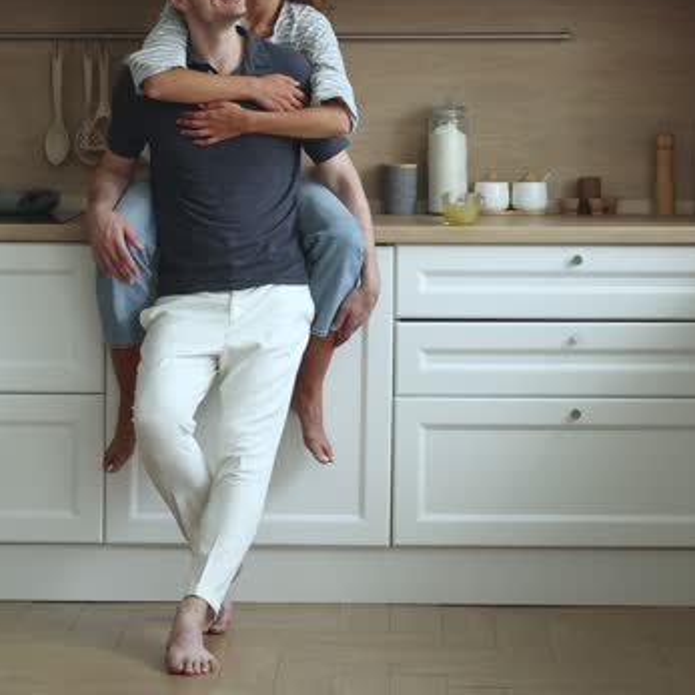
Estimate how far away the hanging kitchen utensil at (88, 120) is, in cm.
477.0
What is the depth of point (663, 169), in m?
4.688
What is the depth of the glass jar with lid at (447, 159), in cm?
466.8
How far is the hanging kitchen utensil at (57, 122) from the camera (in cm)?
477.3
